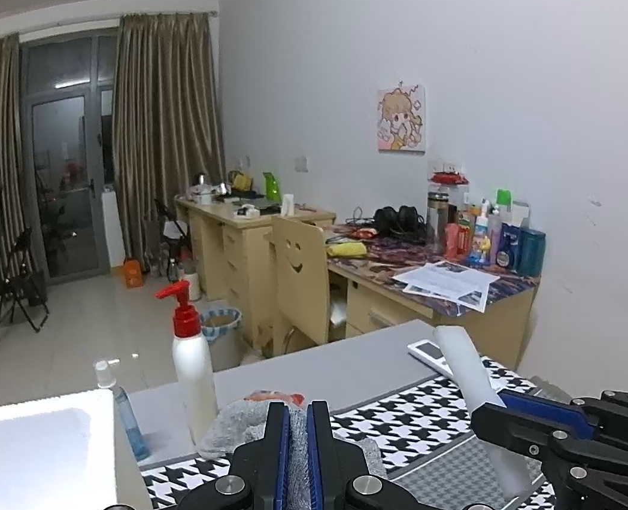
<question>Any idea how far pixel [140, 284] is from pixel [279, 85]? [m] Round it.</question>
<answer>2.1 metres</answer>
<question>what's the real distance pixel [108, 93] to pixel [209, 275]
[m] Round it.</question>
<answer>2.4 metres</answer>
<question>From where this photo was taken, how far away is pixel [209, 275]? [m] Round it.</question>
<answer>2.7 metres</answer>
<question>Between pixel [279, 85] and pixel [88, 55], which is at greater depth?</question>
<answer>pixel [88, 55]</answer>
<question>What's the z-distance of pixel [255, 58] from the camera? [m] Round it.</question>
<answer>2.8 metres</answer>
